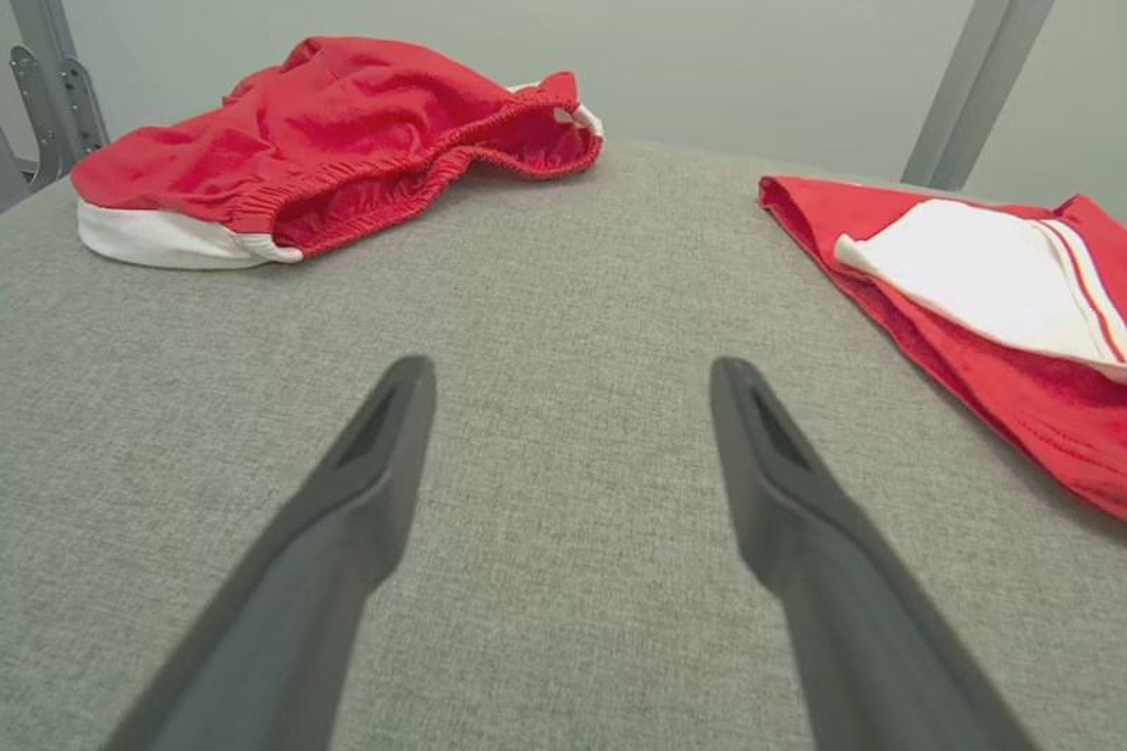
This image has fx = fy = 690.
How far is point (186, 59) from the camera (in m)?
0.727
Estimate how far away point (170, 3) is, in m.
0.691
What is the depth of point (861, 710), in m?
0.064
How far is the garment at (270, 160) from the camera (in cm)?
31.9
